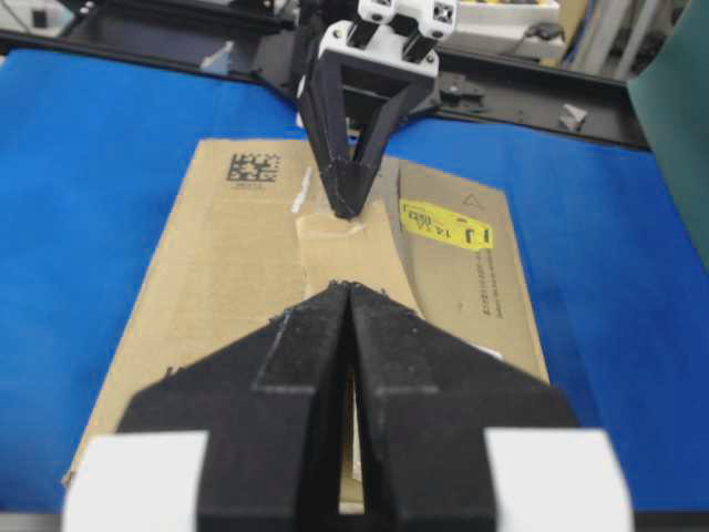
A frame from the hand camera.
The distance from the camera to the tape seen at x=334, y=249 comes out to 38 cm.
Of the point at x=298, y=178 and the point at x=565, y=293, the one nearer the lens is the point at x=298, y=178.
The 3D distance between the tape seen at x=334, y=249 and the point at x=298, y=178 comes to 8 cm.
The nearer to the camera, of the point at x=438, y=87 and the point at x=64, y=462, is the point at x=64, y=462.
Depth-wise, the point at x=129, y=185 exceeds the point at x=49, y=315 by 12 cm.
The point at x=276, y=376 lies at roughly 10 cm from the camera.
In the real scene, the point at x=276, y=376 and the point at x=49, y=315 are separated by 42 cm, point to point.
